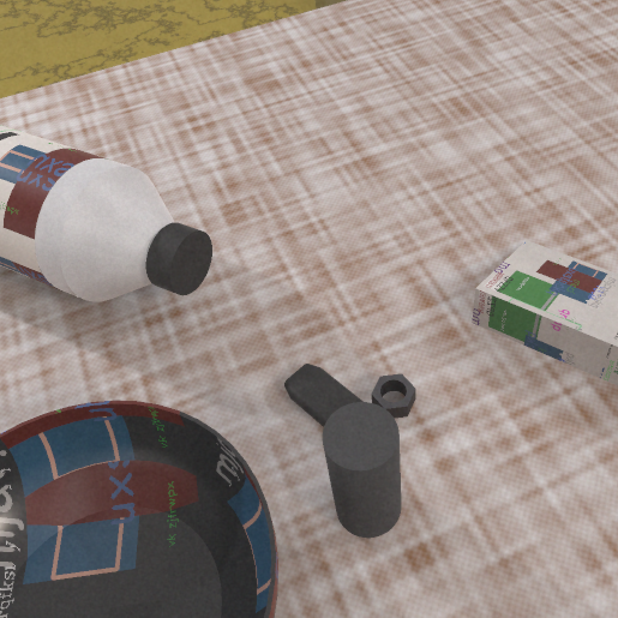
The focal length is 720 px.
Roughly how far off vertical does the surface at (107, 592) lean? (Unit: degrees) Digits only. 90
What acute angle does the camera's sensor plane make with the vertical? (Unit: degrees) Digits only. 50
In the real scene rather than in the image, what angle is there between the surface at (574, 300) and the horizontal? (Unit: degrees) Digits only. 22
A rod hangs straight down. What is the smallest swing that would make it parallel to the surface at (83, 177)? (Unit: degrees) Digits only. 88
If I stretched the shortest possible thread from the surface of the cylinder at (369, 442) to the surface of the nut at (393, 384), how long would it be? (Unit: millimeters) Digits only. 25
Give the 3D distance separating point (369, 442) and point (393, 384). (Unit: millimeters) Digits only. 73
